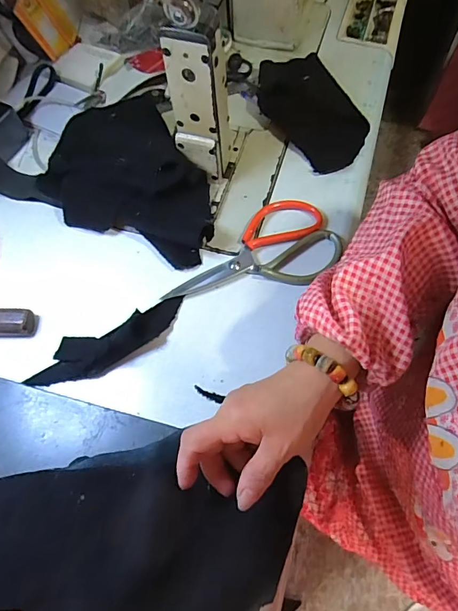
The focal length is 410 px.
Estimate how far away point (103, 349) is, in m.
0.390
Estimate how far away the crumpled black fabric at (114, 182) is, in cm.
47.2
